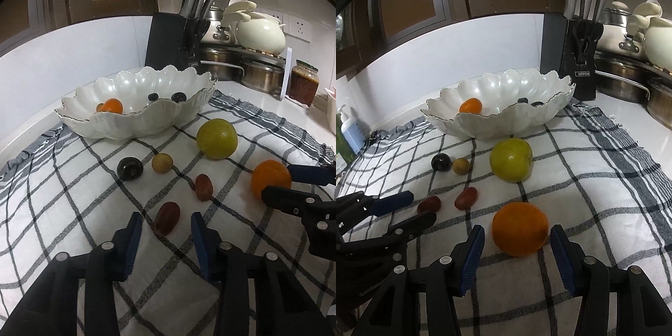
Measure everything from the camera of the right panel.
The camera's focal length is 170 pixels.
Operator: Let's figure out how wide the green apple @ (511, 159) is. Reply in plain English.
Robot: It measures about 1.8in.
Operator: which of the knife block @ (580, 53) and the green apple @ (511, 159) does the camera see from farther away
Reply in plain English.
Robot: Probably the knife block.
